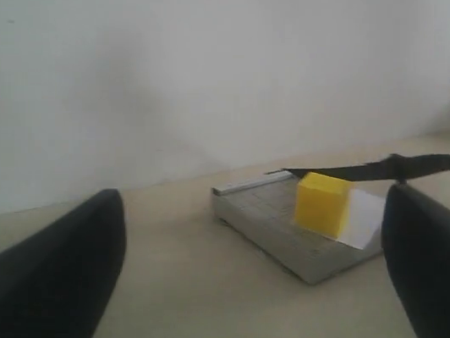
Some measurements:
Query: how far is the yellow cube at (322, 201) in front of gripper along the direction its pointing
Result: To be level with the yellow cube at (322, 201), the gripper must still advance 37.7cm.
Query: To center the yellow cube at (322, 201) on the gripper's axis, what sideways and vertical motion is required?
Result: To center the yellow cube at (322, 201) on the tool axis, the gripper moves 8.6cm to the right and 22.0cm down.
